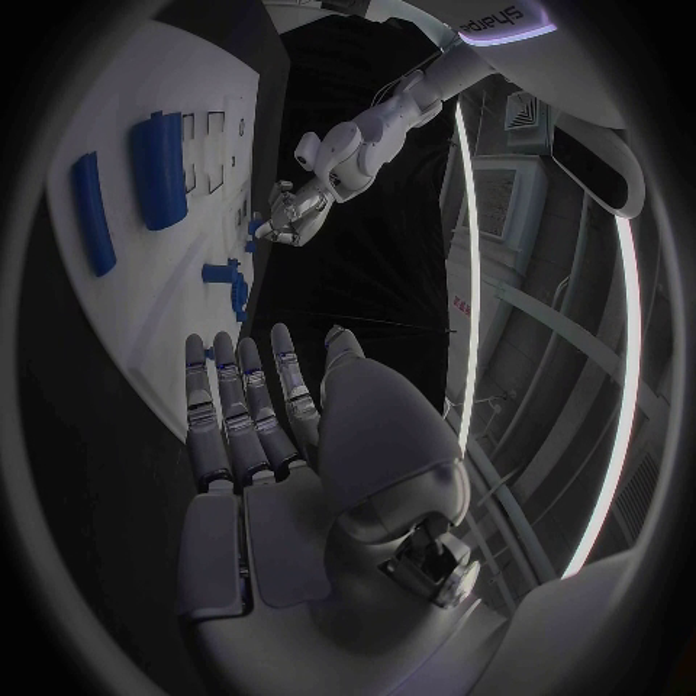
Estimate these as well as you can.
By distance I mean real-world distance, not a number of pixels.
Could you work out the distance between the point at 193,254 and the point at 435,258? About 135.6 cm
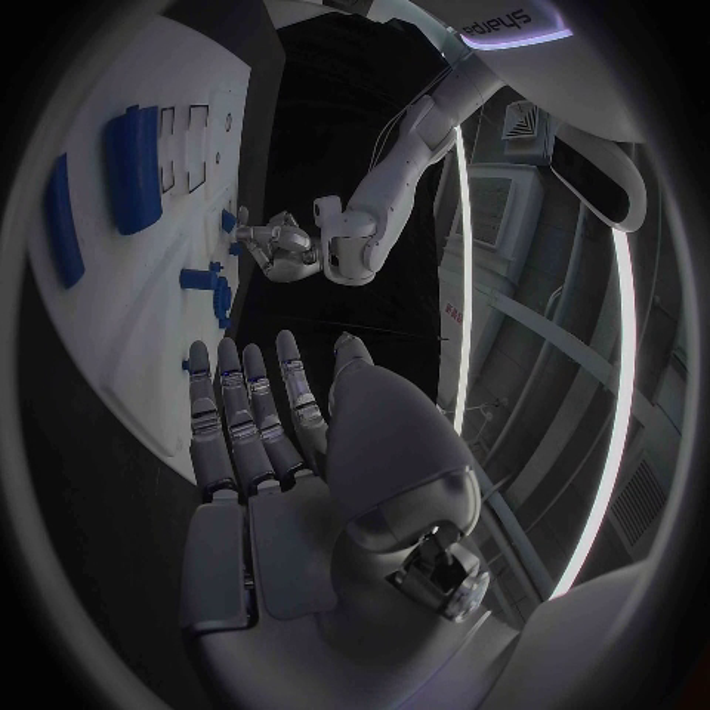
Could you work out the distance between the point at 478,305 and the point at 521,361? About 76.4 cm
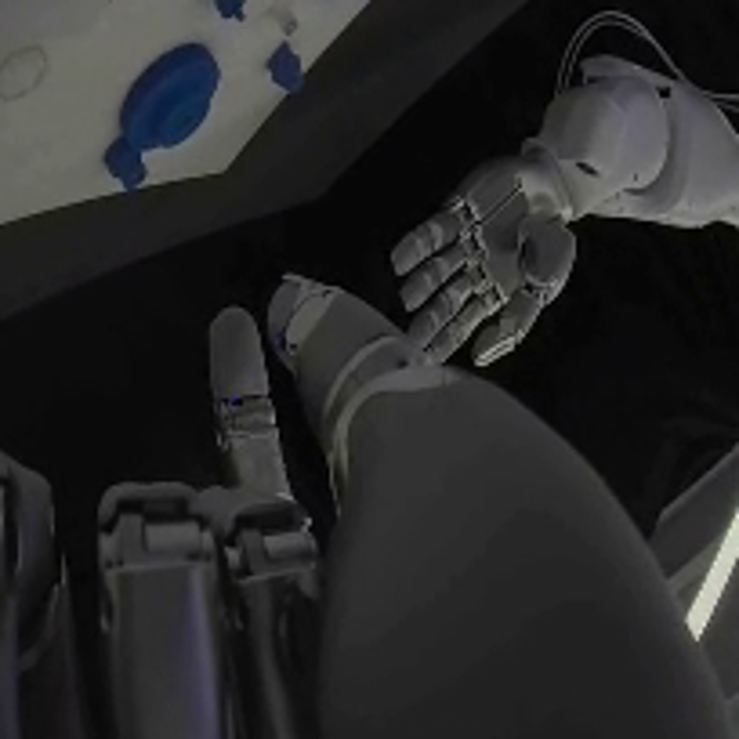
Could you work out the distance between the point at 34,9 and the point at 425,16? About 39.4 cm
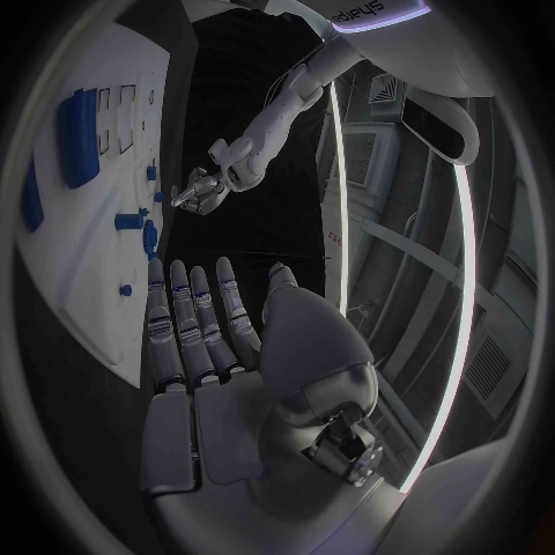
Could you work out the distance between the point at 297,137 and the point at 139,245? About 129.1 cm
